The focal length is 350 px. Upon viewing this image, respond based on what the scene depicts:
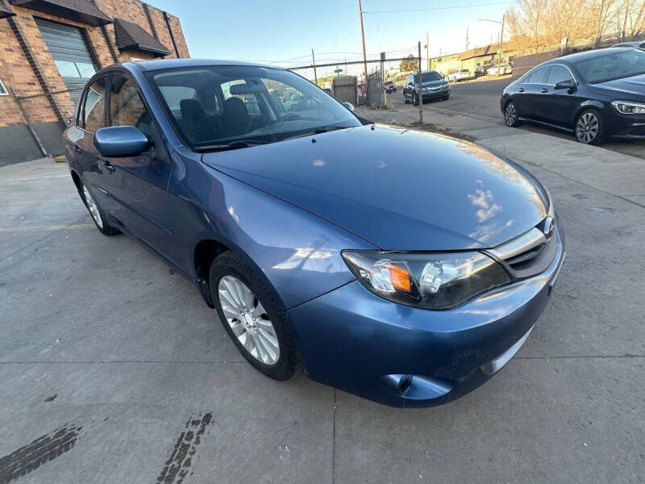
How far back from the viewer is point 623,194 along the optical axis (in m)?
3.79

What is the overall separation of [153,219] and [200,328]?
2.65 ft

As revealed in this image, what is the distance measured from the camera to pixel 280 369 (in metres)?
1.71

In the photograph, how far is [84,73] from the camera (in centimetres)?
1202

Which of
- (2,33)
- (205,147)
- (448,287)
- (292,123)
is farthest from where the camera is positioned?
(2,33)

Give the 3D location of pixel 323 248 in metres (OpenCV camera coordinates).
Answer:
(0.00, 0.02, 1.36)

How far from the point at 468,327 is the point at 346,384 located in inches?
21.9

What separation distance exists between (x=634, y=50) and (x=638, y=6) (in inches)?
1100

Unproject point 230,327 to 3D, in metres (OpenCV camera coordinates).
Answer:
(-0.54, 0.50, 2.03)

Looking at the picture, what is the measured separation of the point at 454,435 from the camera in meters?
1.54

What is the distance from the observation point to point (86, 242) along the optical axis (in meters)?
4.02

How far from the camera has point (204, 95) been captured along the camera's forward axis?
7.71 feet

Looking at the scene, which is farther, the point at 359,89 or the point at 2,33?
the point at 359,89

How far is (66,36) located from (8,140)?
4.28 m

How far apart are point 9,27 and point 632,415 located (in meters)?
14.1

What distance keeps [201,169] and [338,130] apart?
1.05 meters

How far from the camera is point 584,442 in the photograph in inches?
57.2

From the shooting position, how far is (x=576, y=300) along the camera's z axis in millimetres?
2266

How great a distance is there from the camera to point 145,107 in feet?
7.21

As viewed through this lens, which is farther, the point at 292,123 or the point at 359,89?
the point at 359,89

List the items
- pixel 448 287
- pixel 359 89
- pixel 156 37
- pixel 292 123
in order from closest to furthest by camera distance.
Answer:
pixel 448 287 < pixel 292 123 < pixel 156 37 < pixel 359 89

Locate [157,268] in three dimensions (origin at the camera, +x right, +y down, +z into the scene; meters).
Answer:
(-1.55, 0.25, 3.26)

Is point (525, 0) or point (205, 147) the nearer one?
point (205, 147)
